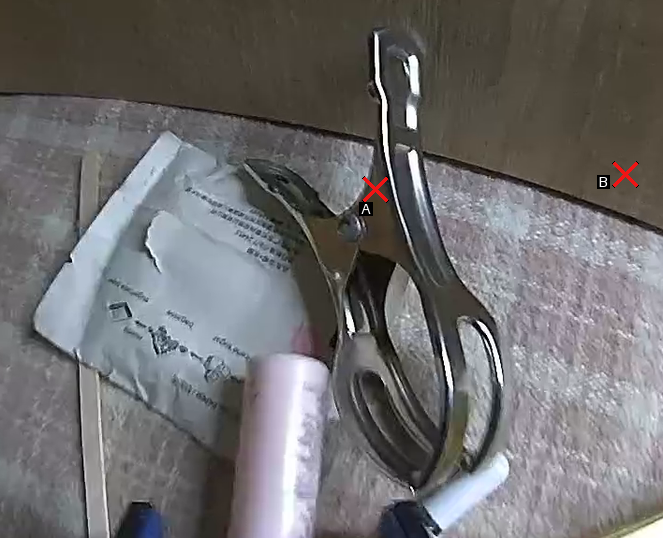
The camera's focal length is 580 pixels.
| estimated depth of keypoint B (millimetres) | 141 |
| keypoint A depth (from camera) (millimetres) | 135 |
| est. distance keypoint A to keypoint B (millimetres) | 70 |
